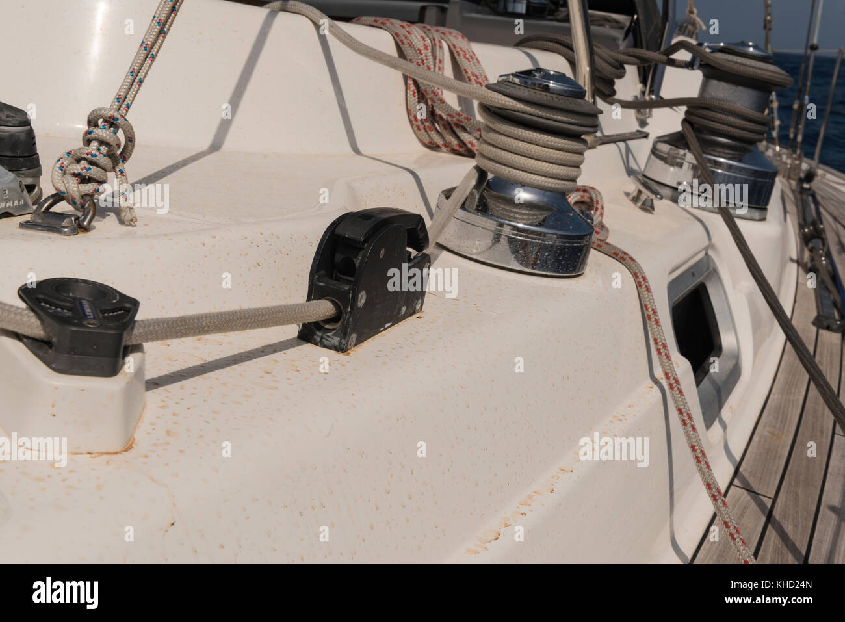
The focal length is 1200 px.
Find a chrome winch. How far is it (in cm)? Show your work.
Pixel: (524, 207)
Opposite edges: (509, 268), (555, 72)
Size in the image = sqrt((555 - 509)^2 + (268 - 72)^2) = 201 px
Physical size: about 20.2 cm
Depth = focal length * physical size / size in the image = 1200 * 20.2 / 201 = 120.6 cm
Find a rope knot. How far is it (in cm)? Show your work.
Pixel: (97, 162)
Opposite edges: (80, 210), (115, 110)
Size in the image = sqrt((115 - 80)^2 + (210 - 110)^2) = 106 px
Physical size: about 8.8 cm
Depth = focal length * physical size / size in the image = 1200 * 8.8 / 106 = 99.6 cm
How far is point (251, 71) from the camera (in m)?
1.298
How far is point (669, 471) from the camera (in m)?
1.266
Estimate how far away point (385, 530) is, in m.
0.898
